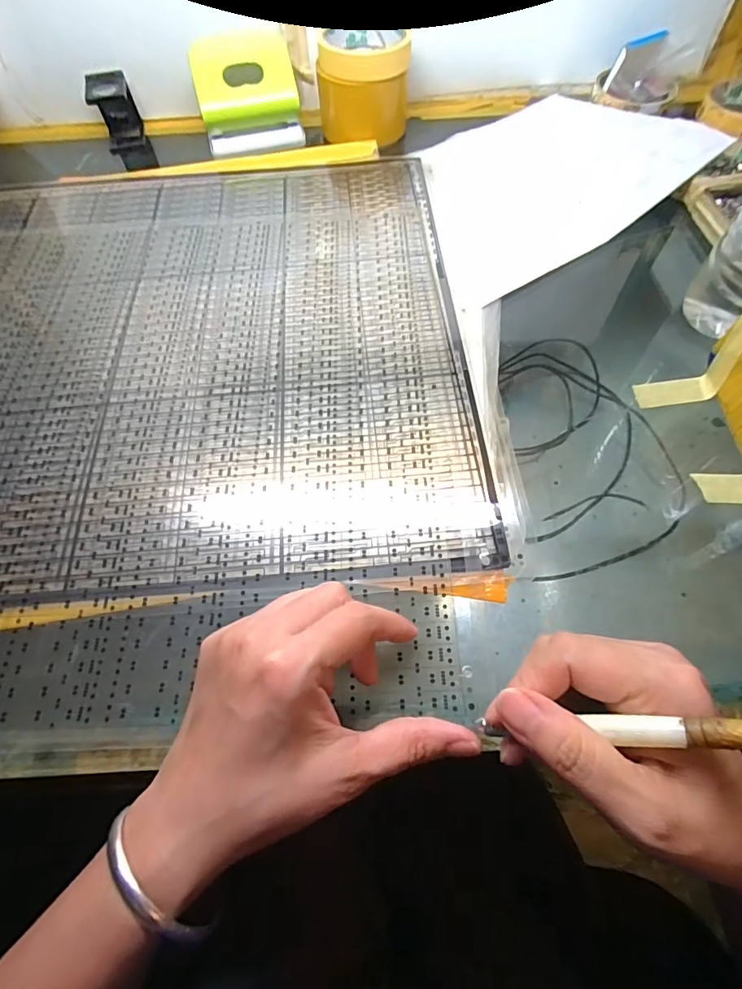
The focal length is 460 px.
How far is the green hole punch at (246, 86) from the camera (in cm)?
45.8
